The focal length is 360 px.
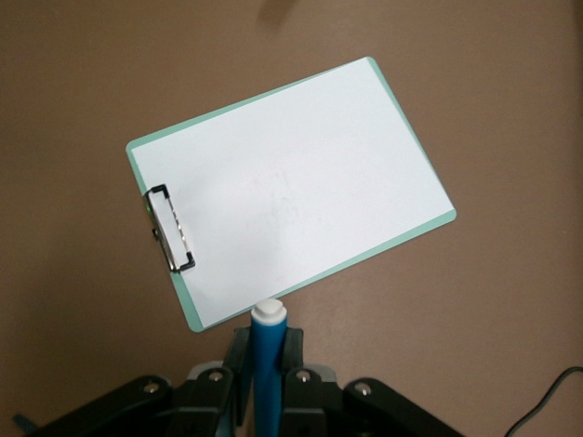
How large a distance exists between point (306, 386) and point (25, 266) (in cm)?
37.7

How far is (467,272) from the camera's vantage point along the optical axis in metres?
0.384

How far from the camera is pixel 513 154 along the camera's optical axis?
41.8 cm

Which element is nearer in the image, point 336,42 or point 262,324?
point 262,324

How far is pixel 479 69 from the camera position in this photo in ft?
1.454

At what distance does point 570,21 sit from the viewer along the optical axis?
0.465m

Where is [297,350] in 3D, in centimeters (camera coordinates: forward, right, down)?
(13.8, 0.2, 5.1)

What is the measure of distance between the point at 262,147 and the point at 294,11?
0.189m

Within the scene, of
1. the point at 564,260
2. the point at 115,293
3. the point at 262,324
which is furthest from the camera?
the point at 564,260

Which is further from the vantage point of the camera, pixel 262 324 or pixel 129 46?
pixel 129 46

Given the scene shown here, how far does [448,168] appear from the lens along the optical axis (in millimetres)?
410

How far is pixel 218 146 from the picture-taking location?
0.403 metres

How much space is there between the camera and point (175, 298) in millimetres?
366

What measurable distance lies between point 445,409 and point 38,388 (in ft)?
1.299

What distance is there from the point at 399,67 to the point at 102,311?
43.3 centimetres

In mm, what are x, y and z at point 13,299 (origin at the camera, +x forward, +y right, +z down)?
(359, -279, 82)

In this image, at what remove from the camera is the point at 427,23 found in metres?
0.455

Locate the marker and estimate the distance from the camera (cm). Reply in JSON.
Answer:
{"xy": [270, 369], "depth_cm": 15.3}
